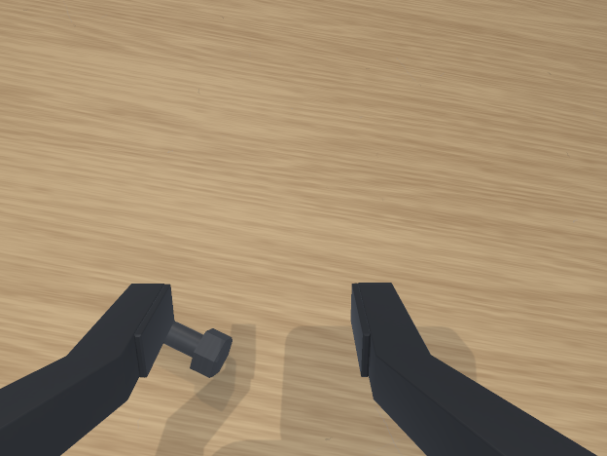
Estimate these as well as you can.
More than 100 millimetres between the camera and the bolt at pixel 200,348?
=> yes
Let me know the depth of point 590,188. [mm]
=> 317 millimetres
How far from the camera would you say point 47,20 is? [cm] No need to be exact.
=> 35 centimetres
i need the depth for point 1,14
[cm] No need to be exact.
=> 35 centimetres
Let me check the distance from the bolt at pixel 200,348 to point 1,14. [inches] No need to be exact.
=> 12 inches
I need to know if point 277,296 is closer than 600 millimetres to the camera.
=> yes
